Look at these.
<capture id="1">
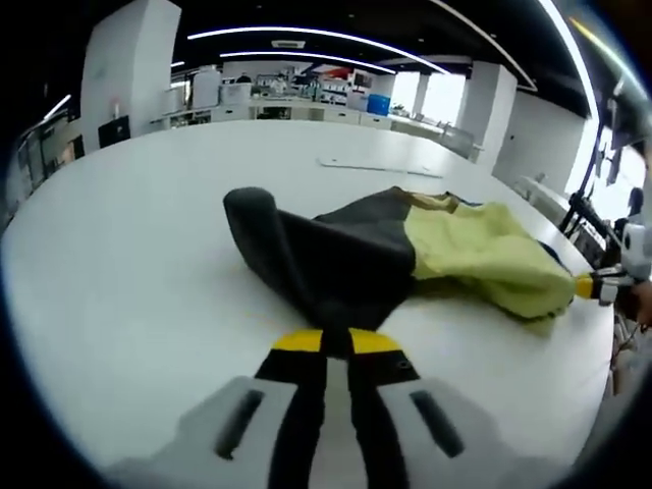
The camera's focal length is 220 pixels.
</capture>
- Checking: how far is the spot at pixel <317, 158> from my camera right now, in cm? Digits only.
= 41
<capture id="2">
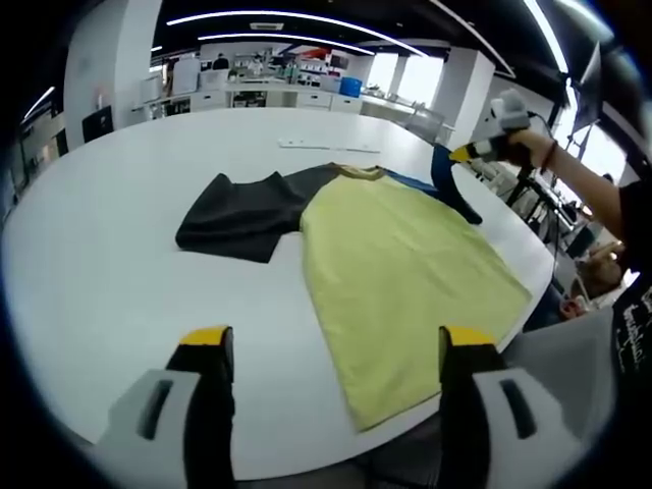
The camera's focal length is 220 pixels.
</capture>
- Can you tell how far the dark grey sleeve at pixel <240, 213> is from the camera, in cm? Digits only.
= 27
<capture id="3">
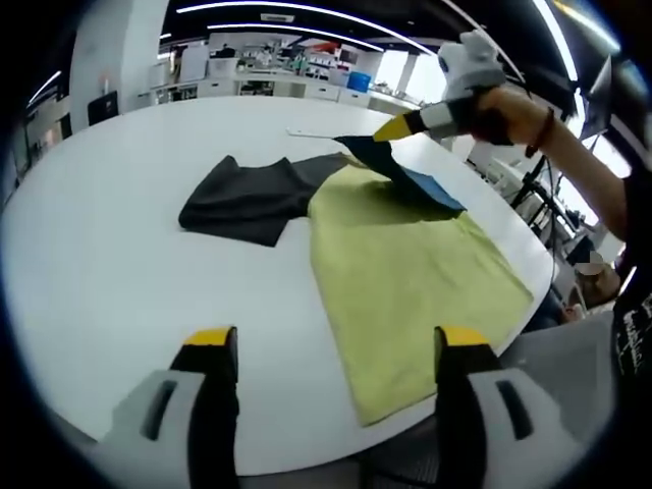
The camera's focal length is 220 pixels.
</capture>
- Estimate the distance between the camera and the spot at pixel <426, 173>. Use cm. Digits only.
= 51
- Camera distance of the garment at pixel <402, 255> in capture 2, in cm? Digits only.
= 29
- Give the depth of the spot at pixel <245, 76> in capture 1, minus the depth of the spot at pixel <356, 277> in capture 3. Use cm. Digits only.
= 385
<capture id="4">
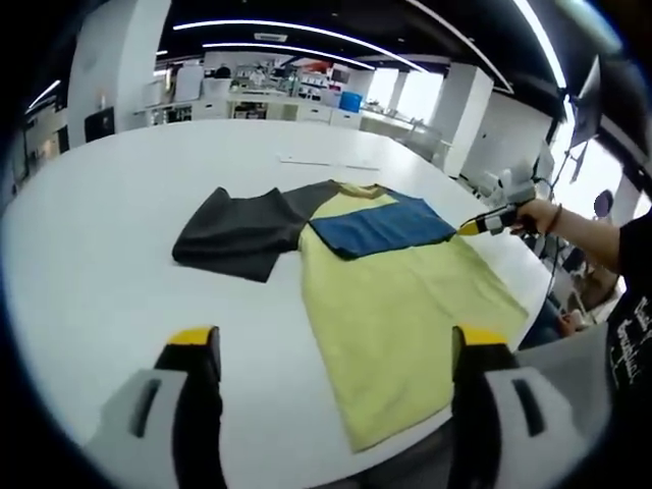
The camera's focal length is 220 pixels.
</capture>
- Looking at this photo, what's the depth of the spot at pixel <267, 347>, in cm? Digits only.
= 17
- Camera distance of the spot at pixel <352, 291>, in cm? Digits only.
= 24
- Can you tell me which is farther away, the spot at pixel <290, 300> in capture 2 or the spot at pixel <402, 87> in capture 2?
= spot at pixel <402, 87> in capture 2
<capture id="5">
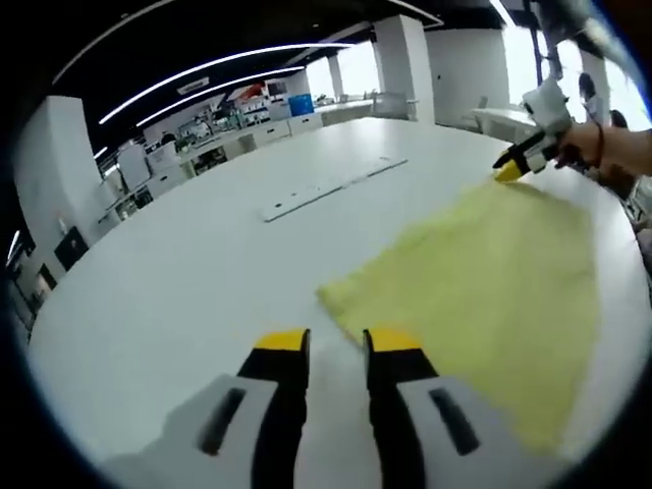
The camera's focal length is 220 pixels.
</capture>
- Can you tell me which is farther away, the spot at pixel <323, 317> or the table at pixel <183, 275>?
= table at pixel <183, 275>
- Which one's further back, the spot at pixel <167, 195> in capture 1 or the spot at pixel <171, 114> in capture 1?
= spot at pixel <171, 114> in capture 1
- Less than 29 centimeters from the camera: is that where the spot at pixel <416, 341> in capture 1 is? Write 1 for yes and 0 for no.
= 1
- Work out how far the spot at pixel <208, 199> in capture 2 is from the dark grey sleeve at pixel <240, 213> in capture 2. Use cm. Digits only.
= 6
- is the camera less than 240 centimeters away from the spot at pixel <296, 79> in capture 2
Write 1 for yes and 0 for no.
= 0
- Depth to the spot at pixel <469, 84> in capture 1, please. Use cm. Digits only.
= 290
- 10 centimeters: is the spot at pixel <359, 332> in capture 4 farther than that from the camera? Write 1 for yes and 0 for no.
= 1
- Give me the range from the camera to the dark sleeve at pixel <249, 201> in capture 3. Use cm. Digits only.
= 26
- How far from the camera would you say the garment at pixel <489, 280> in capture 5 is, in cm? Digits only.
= 15
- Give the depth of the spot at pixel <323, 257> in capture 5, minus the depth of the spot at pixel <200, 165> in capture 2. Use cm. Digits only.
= -17
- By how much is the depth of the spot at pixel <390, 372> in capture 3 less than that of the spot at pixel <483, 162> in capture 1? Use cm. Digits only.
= 307
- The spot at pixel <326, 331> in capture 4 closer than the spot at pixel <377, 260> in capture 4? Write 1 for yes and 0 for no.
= 1
